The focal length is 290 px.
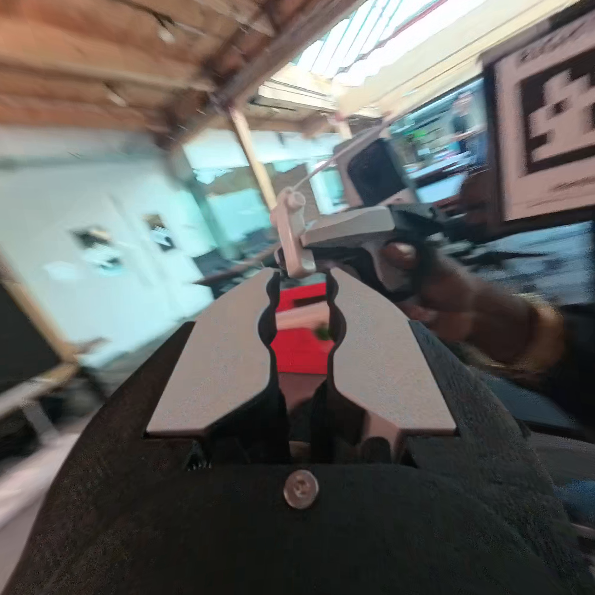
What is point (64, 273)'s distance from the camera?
4196mm

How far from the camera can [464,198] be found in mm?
1733

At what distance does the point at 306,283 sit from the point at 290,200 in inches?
45.88

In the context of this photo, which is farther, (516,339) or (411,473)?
(516,339)

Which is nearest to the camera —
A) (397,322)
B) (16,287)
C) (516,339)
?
(397,322)

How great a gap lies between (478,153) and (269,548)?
433.5 centimetres

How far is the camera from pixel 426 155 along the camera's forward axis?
482.0 centimetres

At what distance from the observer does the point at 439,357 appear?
80mm

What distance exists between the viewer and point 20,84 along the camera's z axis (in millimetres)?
3298

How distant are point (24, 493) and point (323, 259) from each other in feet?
2.295

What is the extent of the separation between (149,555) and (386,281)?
0.152 meters

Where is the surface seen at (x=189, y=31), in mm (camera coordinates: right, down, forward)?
(-1309, -3264, 3476)

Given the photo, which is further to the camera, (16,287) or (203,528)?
(16,287)

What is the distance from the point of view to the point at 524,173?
1.443 feet

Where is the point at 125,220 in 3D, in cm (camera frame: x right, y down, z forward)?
(-291.8, -132.6, 495.5)

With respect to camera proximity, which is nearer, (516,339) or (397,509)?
(397,509)

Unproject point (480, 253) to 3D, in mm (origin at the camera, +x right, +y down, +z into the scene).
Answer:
(1389, -339, 2102)

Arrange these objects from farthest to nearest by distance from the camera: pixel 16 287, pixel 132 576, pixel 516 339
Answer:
pixel 16 287, pixel 516 339, pixel 132 576

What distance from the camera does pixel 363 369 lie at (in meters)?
0.076

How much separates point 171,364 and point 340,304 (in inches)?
2.23

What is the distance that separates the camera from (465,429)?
6.2 cm

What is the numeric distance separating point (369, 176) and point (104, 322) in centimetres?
523.9

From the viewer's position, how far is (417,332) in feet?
0.289
